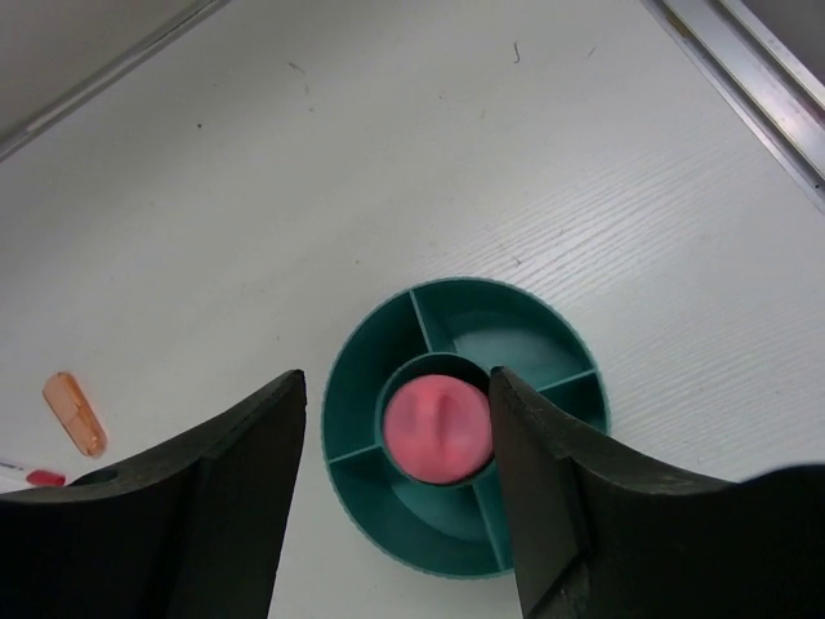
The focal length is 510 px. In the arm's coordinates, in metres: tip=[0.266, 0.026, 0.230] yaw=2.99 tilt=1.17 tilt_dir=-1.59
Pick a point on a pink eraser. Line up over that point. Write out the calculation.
Pink eraser: pixel (436, 418)
Spot straight below the gripper: (442, 398)
Offset right in the image ≈ -0.002 m
Offset up in the image ≈ -0.007 m
Image right, in the arm's axes = (cos(yaw), sin(yaw)) = (cos(2.99), sin(2.99)) = (-0.989, 0.151)
Image up, in the arm's axes = (-sin(yaw), cos(yaw)) = (-0.151, -0.989)
Move = offset right × image right + offset up × image up = -0.002 × (-0.989, 0.151) + (-0.007) × (-0.151, -0.989) = (0.003, 0.007) m
New position = tip + move = (0.266, 0.026) + (0.003, 0.007) = (0.269, 0.033) m
Length of the move = √(0.003² + 0.007²) = 0.008 m
Lined up to begin with (within 0.02 m)? 0.008 < 0.02, so yes
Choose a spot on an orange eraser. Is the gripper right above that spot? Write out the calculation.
Orange eraser: pixel (65, 396)
Spot straight below the gripper: (442, 398)
Offset right in the image ≈ -0.373 m
Offset up in the image ≈ 0.030 m
Image right, in the arm's axes = (cos(yaw), sin(yaw)) = (cos(2.99), sin(2.99)) = (-0.989, 0.151)
Image up, in the arm's axes = (-sin(yaw), cos(yaw)) = (-0.151, -0.989)
Move = offset right × image right + offset up × image up = -0.373 × (-0.989, 0.151) + 0.030 × (-0.151, -0.989) = (0.364, -0.086) m
New position = tip + move = (0.266, 0.026) + (0.364, -0.086) = (0.630, -0.060) m
Length of the move = √(0.364² + (-0.086)²) = 0.374 m
Lined up (within 0.02 m)? 0.374 ≥ 0.02, so no
